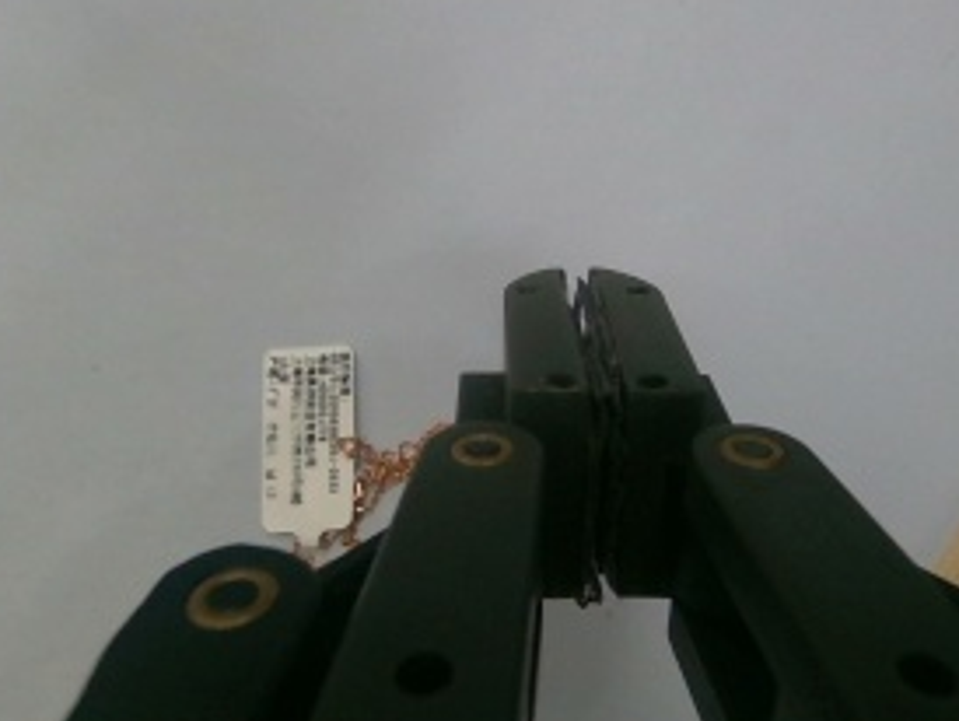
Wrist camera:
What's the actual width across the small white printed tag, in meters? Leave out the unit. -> 0.012
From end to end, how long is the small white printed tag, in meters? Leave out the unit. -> 0.033
